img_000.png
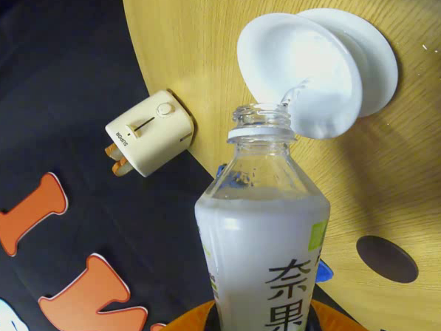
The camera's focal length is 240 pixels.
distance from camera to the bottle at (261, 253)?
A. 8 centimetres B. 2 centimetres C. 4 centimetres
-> A
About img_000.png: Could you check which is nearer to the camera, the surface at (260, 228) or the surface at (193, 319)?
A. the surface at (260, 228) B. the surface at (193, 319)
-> A
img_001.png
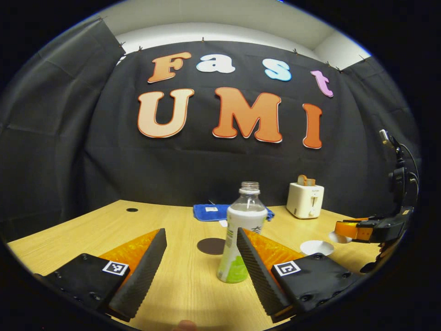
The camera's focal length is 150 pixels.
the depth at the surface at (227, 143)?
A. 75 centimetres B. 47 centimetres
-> A
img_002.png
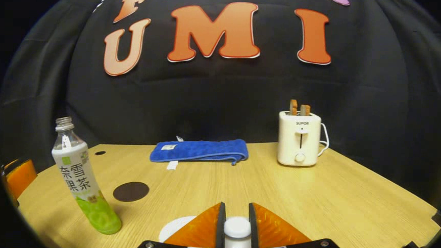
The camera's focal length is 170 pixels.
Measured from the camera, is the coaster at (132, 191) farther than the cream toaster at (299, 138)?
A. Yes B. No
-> B
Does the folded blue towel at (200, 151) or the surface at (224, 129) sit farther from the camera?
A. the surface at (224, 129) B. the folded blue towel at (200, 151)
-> A
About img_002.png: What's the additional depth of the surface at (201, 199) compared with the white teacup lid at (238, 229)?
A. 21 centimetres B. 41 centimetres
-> A
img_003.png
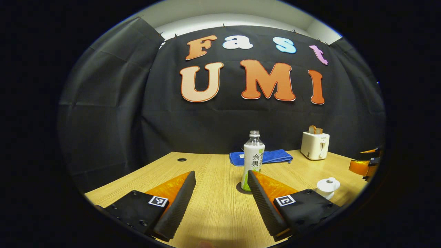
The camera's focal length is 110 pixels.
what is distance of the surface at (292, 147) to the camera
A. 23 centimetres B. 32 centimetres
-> B
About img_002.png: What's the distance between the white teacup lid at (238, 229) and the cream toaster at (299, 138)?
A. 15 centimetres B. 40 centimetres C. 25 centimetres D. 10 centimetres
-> B
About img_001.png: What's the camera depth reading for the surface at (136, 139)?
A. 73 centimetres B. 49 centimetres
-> A
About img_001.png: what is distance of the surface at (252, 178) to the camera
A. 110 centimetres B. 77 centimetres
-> B
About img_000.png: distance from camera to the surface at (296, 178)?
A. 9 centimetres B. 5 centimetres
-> A
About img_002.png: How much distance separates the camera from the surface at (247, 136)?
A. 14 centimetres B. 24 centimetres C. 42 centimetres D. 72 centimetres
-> D
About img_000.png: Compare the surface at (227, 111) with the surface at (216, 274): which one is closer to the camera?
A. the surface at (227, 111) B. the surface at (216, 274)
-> B
